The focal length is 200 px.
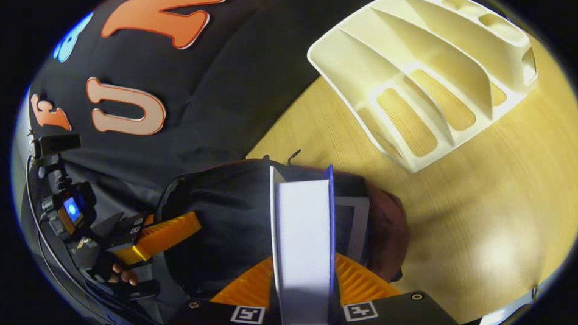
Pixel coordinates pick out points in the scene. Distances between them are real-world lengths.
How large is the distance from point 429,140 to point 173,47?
1.805 ft

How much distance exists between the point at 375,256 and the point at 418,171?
163mm

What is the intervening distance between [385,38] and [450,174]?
0.949 feet

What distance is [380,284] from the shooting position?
8.0 cm

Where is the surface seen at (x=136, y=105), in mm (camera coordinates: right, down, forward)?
(-436, -193, 414)

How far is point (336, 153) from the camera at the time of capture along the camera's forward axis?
425 mm

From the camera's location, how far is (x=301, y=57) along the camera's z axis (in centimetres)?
45.4

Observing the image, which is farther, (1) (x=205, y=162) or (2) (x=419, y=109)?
(1) (x=205, y=162)

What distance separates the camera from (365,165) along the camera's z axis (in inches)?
14.00

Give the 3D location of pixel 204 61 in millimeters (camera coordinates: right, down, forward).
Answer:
(-202, -275, 382)

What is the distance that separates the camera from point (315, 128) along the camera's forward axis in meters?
0.506

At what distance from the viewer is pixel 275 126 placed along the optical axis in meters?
0.671

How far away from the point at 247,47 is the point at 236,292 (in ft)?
1.628

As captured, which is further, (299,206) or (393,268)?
(393,268)

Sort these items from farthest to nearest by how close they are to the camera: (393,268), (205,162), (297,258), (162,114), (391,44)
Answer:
(205,162), (162,114), (391,44), (393,268), (297,258)

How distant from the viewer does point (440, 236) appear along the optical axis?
7.91 inches

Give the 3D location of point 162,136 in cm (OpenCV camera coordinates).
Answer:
(-43.2, -10.6, 56.7)

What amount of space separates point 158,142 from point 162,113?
0.163m

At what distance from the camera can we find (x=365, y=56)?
0.297m

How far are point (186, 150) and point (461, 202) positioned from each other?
31.56 inches

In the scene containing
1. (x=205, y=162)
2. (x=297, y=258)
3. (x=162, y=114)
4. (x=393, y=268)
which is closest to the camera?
(x=297, y=258)

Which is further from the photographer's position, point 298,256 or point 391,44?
point 391,44

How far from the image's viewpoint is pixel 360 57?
299mm
